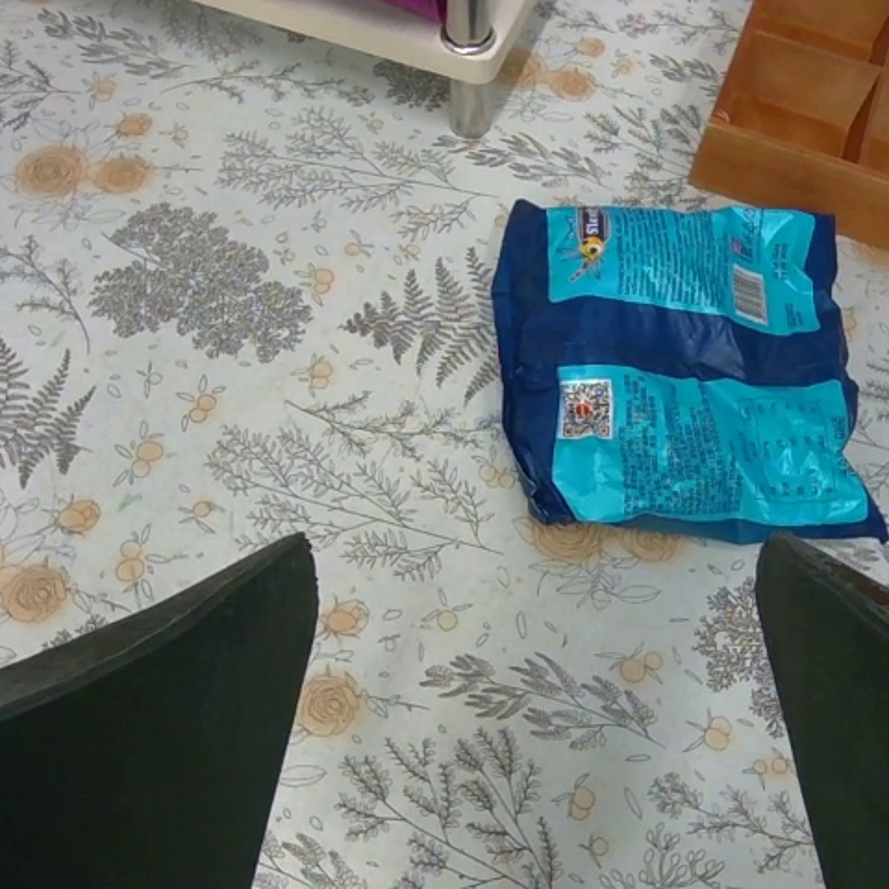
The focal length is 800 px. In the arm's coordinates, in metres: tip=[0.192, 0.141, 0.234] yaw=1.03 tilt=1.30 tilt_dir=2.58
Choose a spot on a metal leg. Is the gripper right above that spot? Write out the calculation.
Metal leg: at (469, 36)
Where the gripper would land: (509, 705)
Offset right in the image: about -0.029 m
Offset up in the image: about 0.337 m
Image right, in the arm's axes = (cos(yaw), sin(yaw)) = (cos(1.03), sin(1.03)) = (0.515, 0.857)
Image up, in the arm's axes = (-sin(yaw), cos(yaw)) = (-0.857, 0.515)
Move = offset right * image right + offset up * image up = -0.029 * (0.515, 0.857) + 0.337 * (-0.857, 0.515) = (-0.304, 0.149) m
Target = tip + move = (0.192, 0.141) + (-0.304, 0.149) = (-0.112, 0.290) m
Distance to move = sqrt((-0.304)^2 + 0.149^2) = 0.339 m
Lined up (within 0.02 m)? 0.339 >= 0.02, so no
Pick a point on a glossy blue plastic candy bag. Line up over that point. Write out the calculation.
Glossy blue plastic candy bag: at (680, 393)
Where the gripper would land: (509, 705)
Offset right in the image: about 0.080 m
Offset up in the image: about 0.143 m
Image right, in the arm's axes = (cos(yaw), sin(yaw)) = (cos(1.03), sin(1.03)) = (0.515, 0.857)
Image up, in the arm's axes = (-sin(yaw), cos(yaw)) = (-0.857, 0.515)
Move = offset right * image right + offset up * image up = 0.080 * (0.515, 0.857) + 0.143 * (-0.857, 0.515) = (-0.081, 0.142) m
Target = tip + move = (0.192, 0.141) + (-0.081, 0.142) = (0.111, 0.283) m
Distance to move = sqrt((-0.081)^2 + 0.142^2) = 0.163 m
Lined up already (within 0.02 m)? 0.163 >= 0.02, so no
